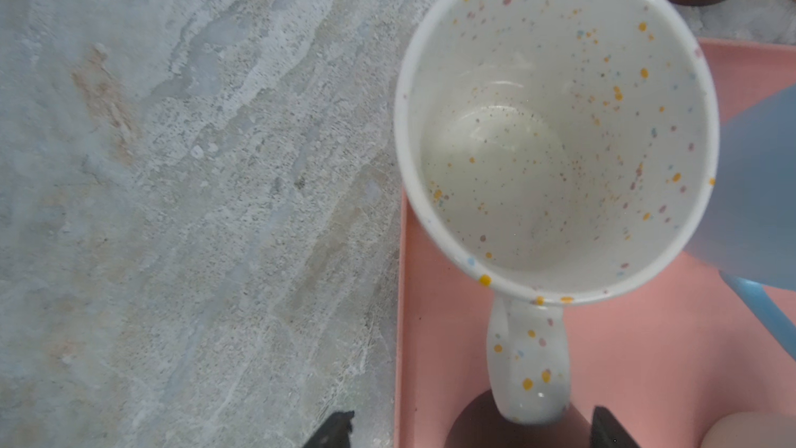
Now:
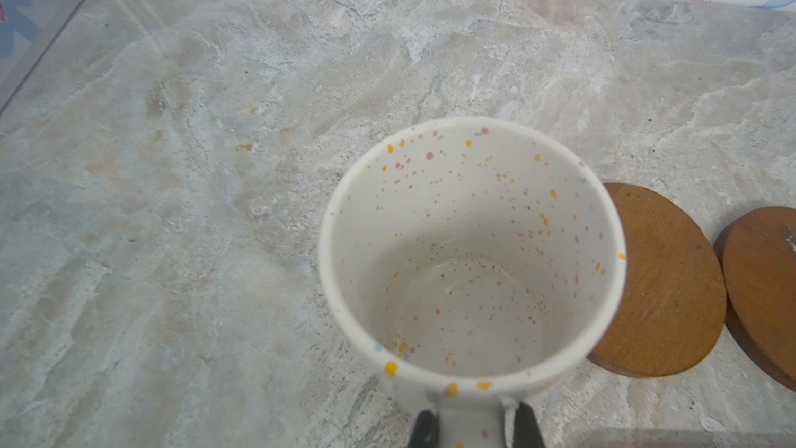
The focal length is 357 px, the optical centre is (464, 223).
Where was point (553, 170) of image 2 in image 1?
moved
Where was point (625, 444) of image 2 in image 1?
hidden
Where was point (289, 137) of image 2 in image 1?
out of view
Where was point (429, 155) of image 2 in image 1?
moved
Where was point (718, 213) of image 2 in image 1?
out of view
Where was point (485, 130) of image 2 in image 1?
moved
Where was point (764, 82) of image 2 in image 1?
out of view
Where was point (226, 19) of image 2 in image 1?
out of view
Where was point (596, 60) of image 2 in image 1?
out of view
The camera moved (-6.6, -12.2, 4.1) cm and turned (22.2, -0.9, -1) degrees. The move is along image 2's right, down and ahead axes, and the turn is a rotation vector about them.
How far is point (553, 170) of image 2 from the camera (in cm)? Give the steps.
Match in image 1: it moved, so can't triangulate
Depth by eye ~ 10.7 cm
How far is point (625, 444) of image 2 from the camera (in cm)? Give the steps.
Match in image 1: hidden, so can't triangulate
Depth by eye ~ 17.9 cm
